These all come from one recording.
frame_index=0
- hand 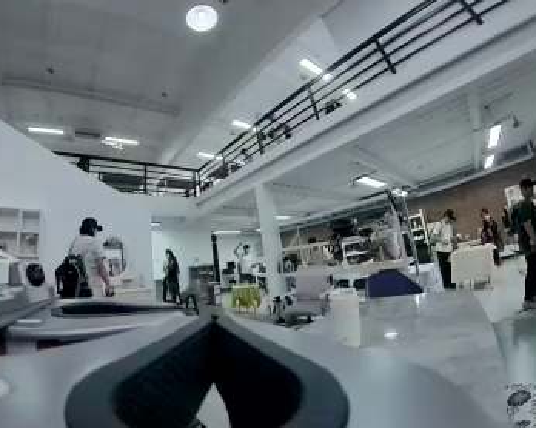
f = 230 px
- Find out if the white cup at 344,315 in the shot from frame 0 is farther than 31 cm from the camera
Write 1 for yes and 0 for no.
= 1
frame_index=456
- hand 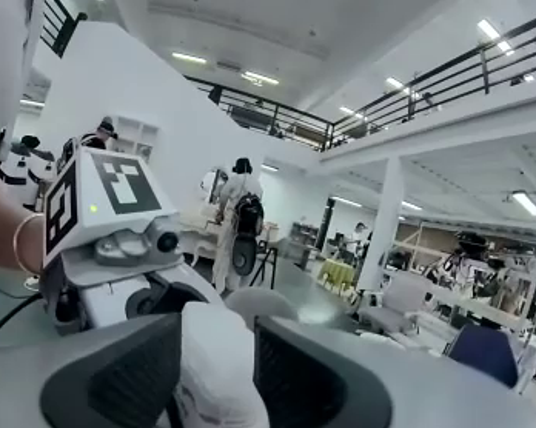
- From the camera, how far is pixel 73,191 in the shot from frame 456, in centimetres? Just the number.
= 12
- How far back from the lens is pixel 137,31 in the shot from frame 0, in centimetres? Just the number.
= 305
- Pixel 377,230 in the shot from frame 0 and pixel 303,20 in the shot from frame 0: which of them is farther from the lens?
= pixel 303,20 in the shot from frame 0
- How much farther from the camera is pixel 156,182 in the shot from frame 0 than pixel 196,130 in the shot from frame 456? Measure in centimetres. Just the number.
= 218
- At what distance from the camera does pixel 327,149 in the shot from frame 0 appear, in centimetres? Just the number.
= 317
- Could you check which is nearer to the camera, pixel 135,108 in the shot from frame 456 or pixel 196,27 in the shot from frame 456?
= pixel 135,108 in the shot from frame 456
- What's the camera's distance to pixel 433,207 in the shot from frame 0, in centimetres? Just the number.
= 545
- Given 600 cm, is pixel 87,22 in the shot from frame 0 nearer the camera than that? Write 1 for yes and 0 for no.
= 1
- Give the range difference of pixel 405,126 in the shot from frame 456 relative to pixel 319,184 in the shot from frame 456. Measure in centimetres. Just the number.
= -308
